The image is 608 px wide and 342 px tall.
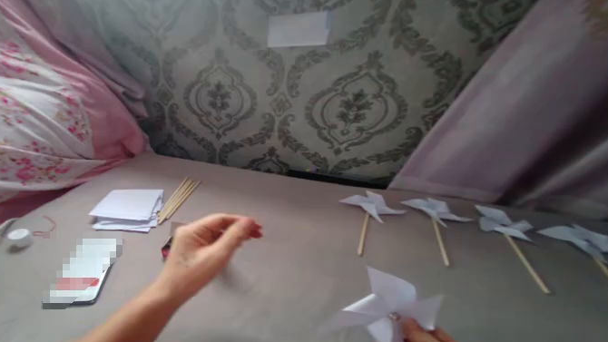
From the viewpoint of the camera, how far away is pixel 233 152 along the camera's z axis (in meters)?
0.911

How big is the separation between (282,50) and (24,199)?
28.10 inches

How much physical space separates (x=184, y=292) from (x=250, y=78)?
2.311 ft

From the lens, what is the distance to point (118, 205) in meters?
0.494

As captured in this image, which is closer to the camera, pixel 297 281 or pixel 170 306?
pixel 170 306

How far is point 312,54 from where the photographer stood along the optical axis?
2.366ft

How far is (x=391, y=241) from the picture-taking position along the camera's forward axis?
0.565 m

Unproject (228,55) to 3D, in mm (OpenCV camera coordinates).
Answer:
(-190, -376, 736)

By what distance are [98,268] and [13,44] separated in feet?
2.088

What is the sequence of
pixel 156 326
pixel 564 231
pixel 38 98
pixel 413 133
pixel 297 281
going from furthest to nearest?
pixel 413 133
pixel 564 231
pixel 38 98
pixel 297 281
pixel 156 326

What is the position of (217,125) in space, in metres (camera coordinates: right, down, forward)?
(-0.259, -0.183, 0.854)

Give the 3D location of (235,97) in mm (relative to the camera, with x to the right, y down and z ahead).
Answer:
(-189, -264, 797)

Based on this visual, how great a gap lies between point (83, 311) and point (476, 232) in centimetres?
67.6

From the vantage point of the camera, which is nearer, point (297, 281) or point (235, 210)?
point (297, 281)

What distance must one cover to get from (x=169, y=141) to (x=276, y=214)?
1.883 ft

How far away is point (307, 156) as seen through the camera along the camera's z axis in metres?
0.884

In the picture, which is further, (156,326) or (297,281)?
(297,281)

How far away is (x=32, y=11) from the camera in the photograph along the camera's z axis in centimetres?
52.9

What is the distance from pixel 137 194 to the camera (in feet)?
1.783

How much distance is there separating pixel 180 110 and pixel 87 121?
0.310m

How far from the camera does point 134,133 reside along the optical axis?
2.420 ft

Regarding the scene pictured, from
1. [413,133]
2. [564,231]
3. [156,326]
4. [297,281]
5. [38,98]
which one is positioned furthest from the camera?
[413,133]

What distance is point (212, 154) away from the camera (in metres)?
0.924
